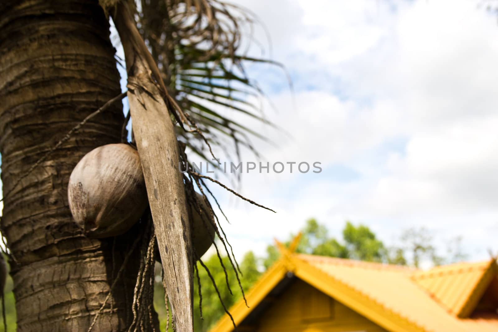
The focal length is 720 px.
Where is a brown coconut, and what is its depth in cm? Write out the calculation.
Location: (107, 190)
Edges: (96, 237), (118, 144)
Apparent size = sqrt((118 - 96)^2 + (237 - 144)^2) = 96 px
True size ≈ 23.0 cm
Depth = focal length * true size / apparent size = 720 * 23.0 / 96 = 172.5 cm
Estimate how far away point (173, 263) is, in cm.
169.1
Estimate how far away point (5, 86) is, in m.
1.803
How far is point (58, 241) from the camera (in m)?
1.755
